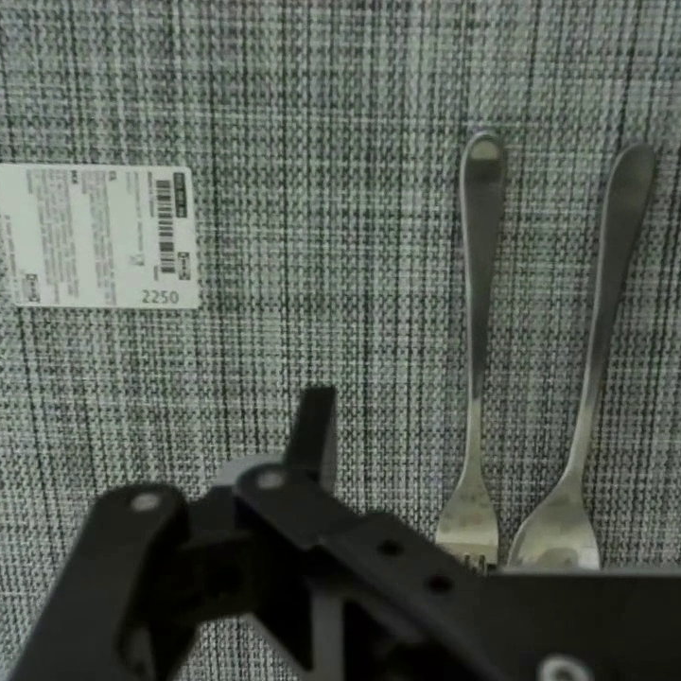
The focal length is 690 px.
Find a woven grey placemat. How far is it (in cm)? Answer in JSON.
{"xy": [308, 236], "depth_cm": 21.9}
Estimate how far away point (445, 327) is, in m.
0.23
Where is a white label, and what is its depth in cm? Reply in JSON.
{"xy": [98, 236], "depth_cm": 21.9}
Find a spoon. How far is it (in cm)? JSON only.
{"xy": [602, 331], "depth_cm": 22.3}
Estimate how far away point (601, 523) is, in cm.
24.6
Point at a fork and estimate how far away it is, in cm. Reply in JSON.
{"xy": [479, 284], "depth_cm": 22.0}
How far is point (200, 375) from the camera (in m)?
0.23
